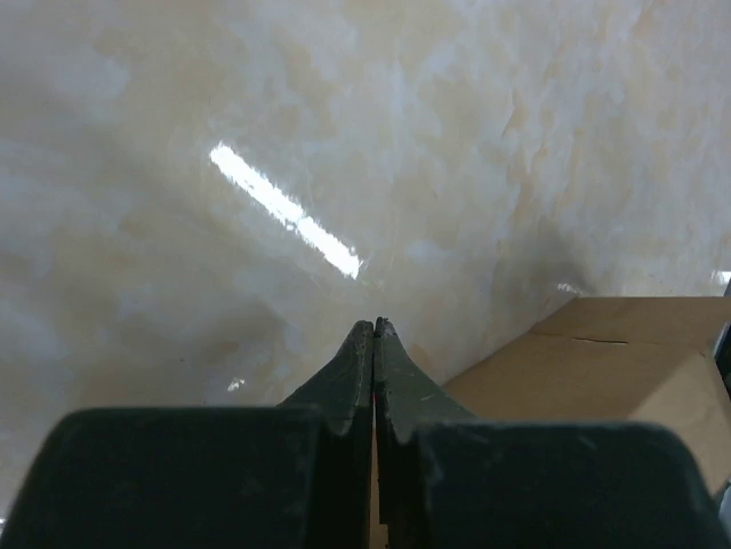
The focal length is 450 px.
the cardboard located at column 594, row 360 observed depth:
198 mm
point column 584, row 84 observed depth:
268 mm
point column 303, row 313 observed depth:
181 mm
point column 483, row 137 observed depth:
227 mm
point column 330, row 286 observed depth:
186 mm
point column 226, row 468 observed depth:
32 mm
closer to camera (point column 648, row 176 vs point column 351, row 34):
Point column 351, row 34
Euclidean the cardboard located at column 594, row 360–point column 648, row 176:
189 mm
